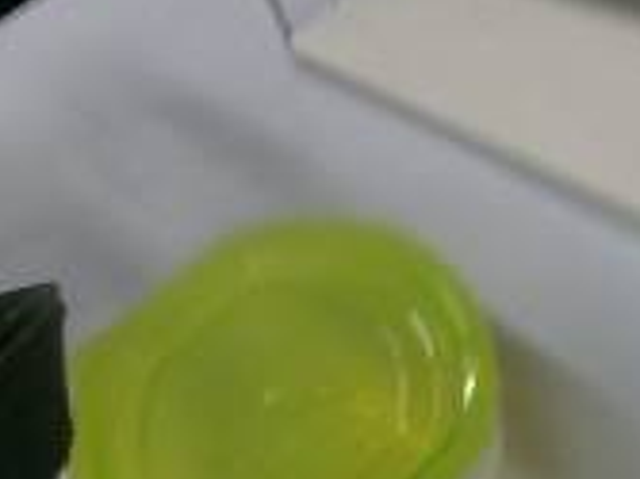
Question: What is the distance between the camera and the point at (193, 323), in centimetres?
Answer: Roughly 22.0 centimetres.

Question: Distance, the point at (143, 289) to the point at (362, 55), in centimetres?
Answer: 13.4 centimetres

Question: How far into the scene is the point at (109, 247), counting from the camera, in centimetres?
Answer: 34.9 centimetres from the camera.

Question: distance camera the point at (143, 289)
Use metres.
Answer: Looks like 0.325 metres.

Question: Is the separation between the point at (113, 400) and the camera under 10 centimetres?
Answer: No.

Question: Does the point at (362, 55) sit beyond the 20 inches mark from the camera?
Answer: No.

